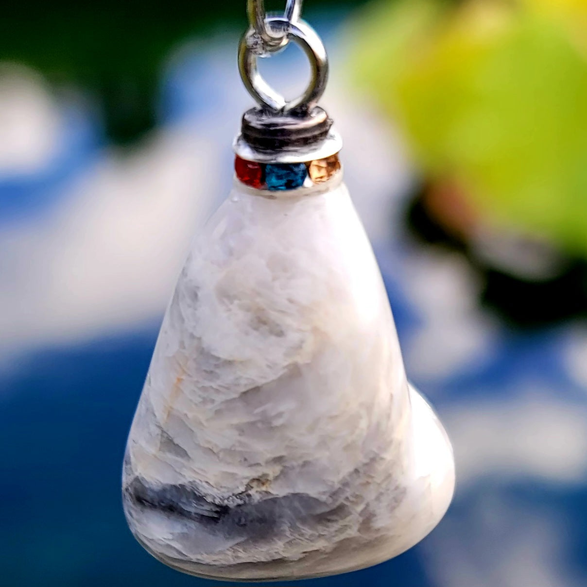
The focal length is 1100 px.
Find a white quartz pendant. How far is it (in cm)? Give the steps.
Pixel: (281, 404)
Edge pixels: (281, 195), (281, 577)
Span in pixels = 577 - 195 = 382 px
Actual span ~ 2.3 cm
Distance = focal length * actual span / span in pixels = 1100 * 2.3 / 382 = 6.6 cm
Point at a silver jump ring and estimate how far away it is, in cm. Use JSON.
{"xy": [308, 48], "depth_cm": 6.3}
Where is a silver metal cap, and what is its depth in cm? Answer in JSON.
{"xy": [286, 137], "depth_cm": 6.2}
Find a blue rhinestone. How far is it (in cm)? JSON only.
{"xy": [285, 176], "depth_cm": 6.2}
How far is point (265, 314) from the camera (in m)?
0.063
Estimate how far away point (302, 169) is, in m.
0.062
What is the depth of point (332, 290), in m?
0.063
